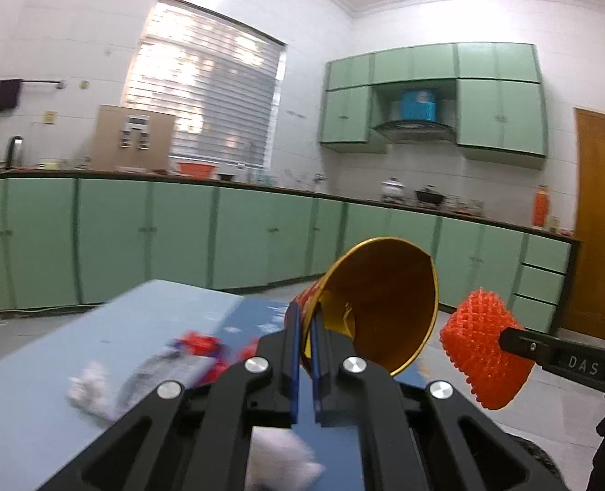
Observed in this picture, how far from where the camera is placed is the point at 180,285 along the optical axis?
1.914ft

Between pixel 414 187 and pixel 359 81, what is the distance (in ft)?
4.22

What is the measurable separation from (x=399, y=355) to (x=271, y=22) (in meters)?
3.19

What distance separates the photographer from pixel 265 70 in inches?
92.03

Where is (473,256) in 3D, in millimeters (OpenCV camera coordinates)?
(1306, 88, 1857)

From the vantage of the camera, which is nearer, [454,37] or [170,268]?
[170,268]

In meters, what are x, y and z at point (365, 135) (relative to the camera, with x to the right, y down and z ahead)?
(0.630, -1.107, 2.617)

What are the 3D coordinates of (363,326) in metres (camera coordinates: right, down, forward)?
(0.036, 0.047, 0.156)

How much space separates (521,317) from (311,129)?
2.74 m

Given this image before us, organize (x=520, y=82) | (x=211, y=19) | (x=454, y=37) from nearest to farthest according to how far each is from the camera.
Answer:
1. (x=520, y=82)
2. (x=211, y=19)
3. (x=454, y=37)

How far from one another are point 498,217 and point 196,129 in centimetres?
276.4

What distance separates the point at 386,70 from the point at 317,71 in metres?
0.83

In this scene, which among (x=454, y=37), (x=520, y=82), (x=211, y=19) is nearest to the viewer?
(x=520, y=82)

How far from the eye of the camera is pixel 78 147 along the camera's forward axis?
139.1cm

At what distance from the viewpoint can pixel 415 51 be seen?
211.1 centimetres

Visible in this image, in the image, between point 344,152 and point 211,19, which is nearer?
point 211,19

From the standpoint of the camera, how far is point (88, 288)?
1214 mm

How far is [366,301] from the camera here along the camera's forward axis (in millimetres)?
158

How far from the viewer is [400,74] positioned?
2.26 meters

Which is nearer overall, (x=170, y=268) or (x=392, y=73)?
(x=170, y=268)

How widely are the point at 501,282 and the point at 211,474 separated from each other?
225.0 centimetres

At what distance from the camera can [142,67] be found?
1.55m

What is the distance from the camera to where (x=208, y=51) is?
1.89m
